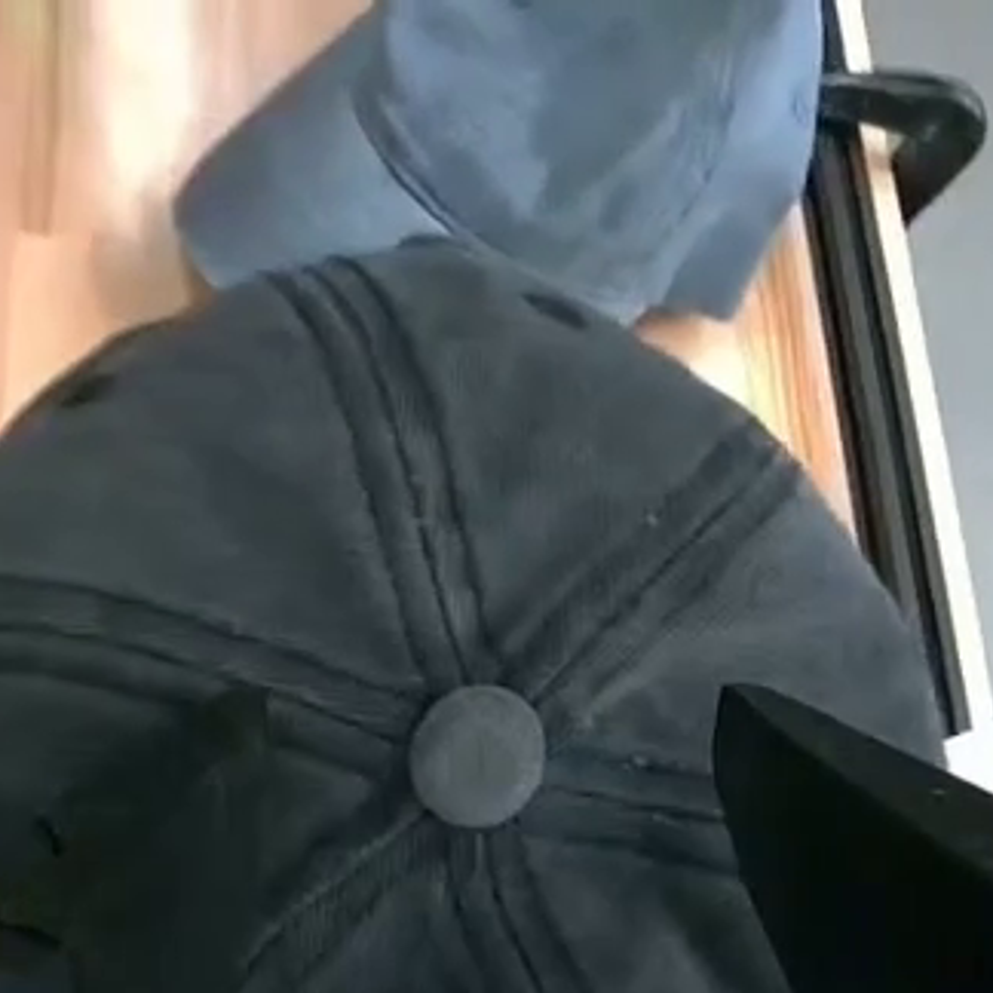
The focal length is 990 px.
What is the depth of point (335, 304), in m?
0.122
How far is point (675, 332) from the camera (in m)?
0.385
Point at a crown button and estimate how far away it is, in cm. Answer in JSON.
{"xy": [479, 752], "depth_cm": 10.4}
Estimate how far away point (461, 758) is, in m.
0.103
